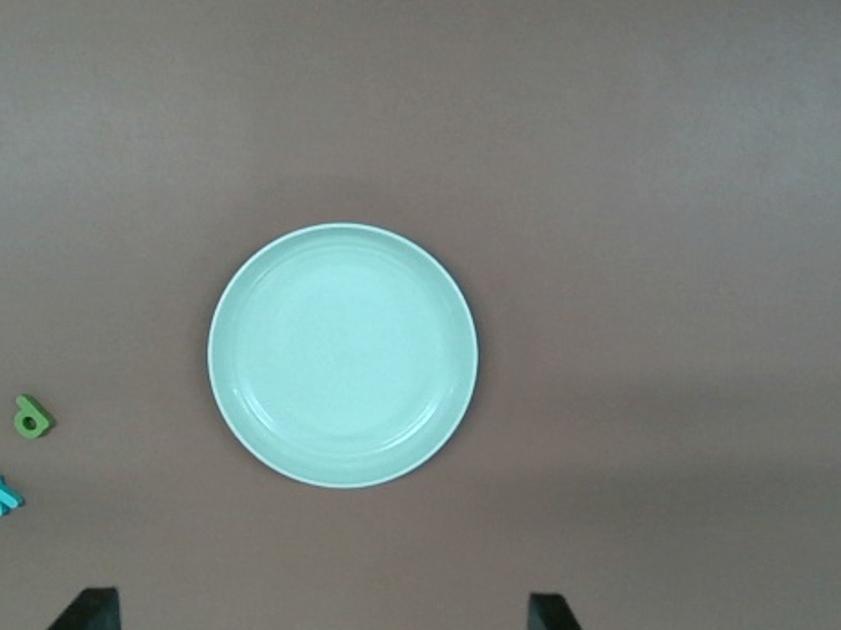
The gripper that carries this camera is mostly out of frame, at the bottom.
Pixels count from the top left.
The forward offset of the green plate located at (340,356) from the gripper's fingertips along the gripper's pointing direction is 37.2 cm.
